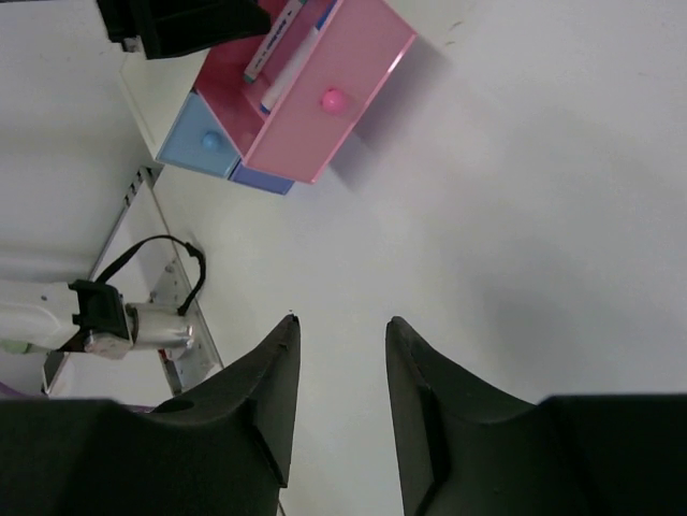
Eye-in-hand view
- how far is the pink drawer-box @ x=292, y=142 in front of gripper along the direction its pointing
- That'd be 20 centimetres.
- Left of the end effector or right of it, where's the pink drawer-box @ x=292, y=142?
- That's left.
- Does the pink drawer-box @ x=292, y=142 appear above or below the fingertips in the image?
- In the image, the pink drawer-box @ x=292, y=142 is above the fingertips.
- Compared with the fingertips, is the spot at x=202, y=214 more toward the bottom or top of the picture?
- The spot at x=202, y=214 is closer to the top edge than the fingertips.
